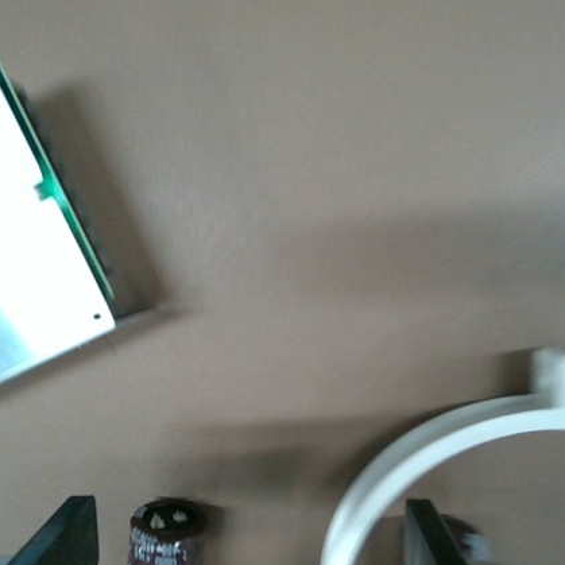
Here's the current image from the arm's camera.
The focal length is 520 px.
how far up or down should you move the gripper, in its own frame, to line up on the white curved bracket, in centimeters? A rough figure will do. Answer: Up: 4 cm
How far does the hand have to reach forward to get level with the white curved bracket, in centimeters? A rough figure will do. Answer: 2 cm
What's the distance from the claw tips to the small dark cylindrical electrolytic capacitor, in centimeters? A rough figure will do. Answer: 5 cm
